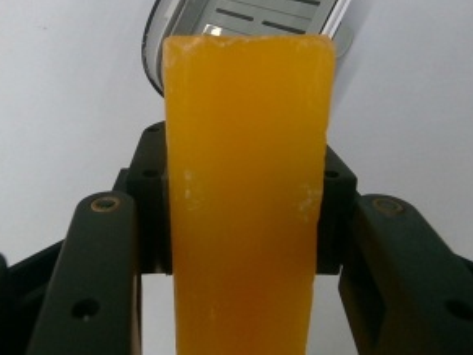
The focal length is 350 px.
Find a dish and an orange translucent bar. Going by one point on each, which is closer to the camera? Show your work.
Dish: pixel (264, 0), depth ≈ 18.7 cm
Orange translucent bar: pixel (247, 184), depth ≈ 7.5 cm
Compare the depths: 7.5 < 18.7
Closer: orange translucent bar
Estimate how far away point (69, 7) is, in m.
0.26
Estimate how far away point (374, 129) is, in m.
0.21
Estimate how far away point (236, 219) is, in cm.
7.6
